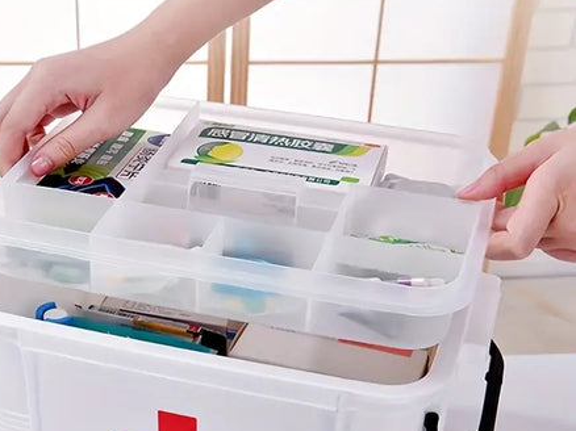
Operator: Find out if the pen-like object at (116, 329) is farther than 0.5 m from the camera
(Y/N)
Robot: Y
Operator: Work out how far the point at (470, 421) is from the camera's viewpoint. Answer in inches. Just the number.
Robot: 44.6
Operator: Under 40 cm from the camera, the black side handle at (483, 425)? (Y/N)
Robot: N
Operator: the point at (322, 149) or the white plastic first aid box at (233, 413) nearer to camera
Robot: white plastic first aid box at (233, 413)
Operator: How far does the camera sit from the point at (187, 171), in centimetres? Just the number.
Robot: 101.3
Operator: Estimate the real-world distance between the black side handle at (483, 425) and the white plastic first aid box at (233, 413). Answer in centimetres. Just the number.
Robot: 15.0
